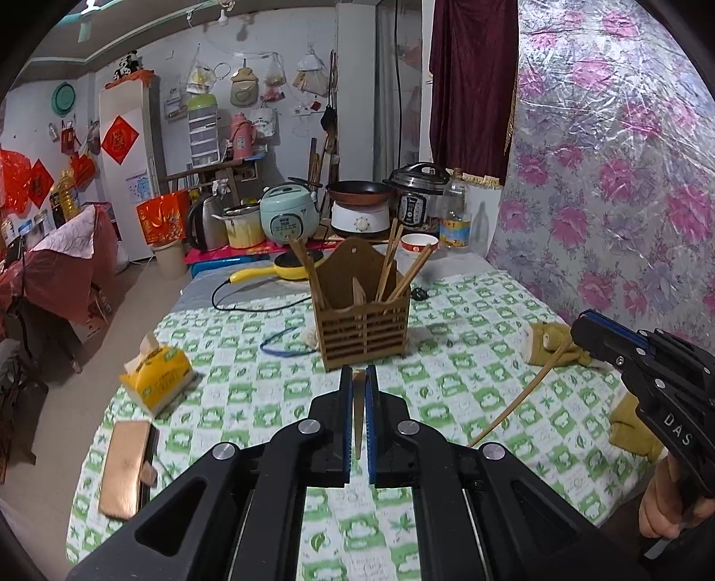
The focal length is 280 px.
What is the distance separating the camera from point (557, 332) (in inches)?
15.79

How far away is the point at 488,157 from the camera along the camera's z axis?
71.7cm

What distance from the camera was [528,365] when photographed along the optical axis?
1.381ft

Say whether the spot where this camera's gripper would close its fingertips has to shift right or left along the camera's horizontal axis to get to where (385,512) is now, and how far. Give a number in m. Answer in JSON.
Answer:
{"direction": "right", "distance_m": 0.029}

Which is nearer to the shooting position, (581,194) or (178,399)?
(178,399)

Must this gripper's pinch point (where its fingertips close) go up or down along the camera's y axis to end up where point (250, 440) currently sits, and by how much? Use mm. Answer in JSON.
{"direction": "down", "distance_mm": 148}

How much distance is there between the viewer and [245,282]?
0.76m

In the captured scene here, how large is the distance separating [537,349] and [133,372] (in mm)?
686

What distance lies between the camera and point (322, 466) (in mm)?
68

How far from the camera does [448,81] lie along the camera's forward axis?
2.720 ft

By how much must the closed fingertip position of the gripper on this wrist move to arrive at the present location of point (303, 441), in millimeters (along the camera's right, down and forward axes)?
(-16, 5, -58)

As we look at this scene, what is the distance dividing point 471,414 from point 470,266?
538 mm

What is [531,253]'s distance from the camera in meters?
0.70

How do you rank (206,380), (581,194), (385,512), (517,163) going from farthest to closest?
(517,163) > (581,194) > (206,380) > (385,512)

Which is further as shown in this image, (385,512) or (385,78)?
(385,78)

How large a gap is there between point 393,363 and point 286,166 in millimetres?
2297

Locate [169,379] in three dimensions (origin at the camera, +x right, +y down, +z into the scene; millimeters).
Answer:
(-306, 121, 354)

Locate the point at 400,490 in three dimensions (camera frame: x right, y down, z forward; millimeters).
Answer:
(47, 213, 262)

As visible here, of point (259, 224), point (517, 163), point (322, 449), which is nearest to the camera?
point (322, 449)

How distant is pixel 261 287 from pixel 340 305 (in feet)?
1.21

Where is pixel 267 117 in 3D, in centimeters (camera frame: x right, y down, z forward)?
(-75.5, -154.8, 180.2)

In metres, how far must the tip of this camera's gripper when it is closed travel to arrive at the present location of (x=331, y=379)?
0.31

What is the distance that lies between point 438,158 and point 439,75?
402 mm

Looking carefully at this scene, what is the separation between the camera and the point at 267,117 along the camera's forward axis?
5.895ft

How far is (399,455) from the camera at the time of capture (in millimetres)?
71

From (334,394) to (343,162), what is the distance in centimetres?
238.2
